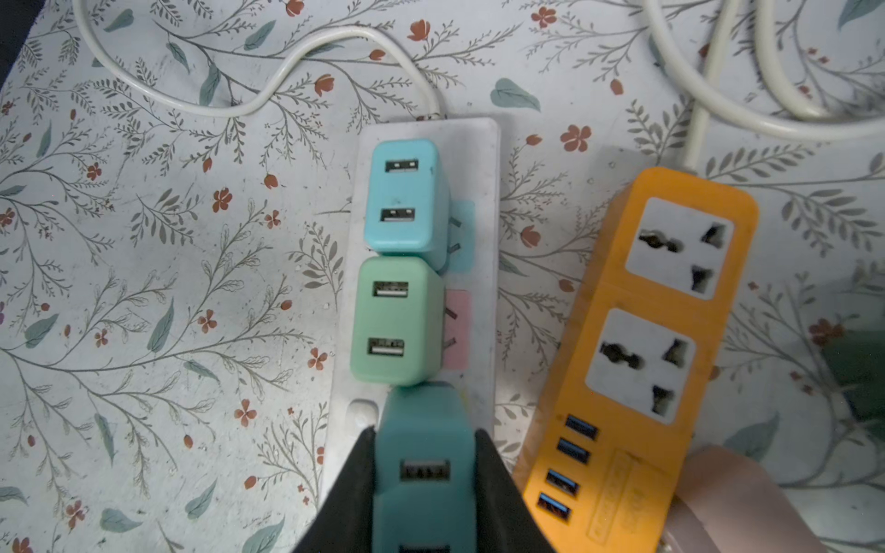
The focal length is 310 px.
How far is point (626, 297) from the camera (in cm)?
13.3
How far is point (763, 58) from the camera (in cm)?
16.1
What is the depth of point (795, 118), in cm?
16.0
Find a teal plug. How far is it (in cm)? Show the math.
Position in the image: (425, 444)
Edges: (375, 467), (474, 467)
Apparent size = 474 - 375 = 99 px
Real size ≈ 2.5 cm
Distance = focal length * real size / apparent size = 310 * 2.5 / 99 = 7.8 cm
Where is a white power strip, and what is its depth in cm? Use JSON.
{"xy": [465, 139], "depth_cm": 16.0}
